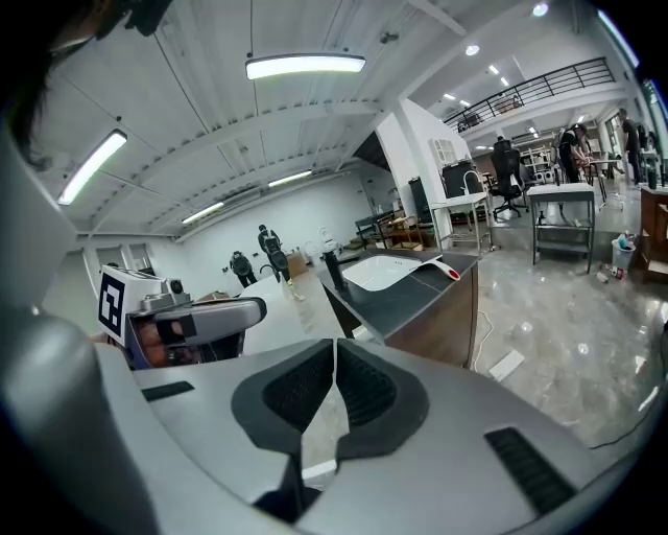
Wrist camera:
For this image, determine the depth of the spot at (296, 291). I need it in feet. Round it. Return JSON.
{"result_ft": 11}
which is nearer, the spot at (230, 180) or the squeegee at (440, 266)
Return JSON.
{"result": "squeegee at (440, 266)"}
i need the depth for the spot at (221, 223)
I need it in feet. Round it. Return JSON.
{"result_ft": 15}
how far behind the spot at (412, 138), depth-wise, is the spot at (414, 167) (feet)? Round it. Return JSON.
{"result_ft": 3}
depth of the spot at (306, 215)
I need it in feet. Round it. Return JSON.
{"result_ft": 17}
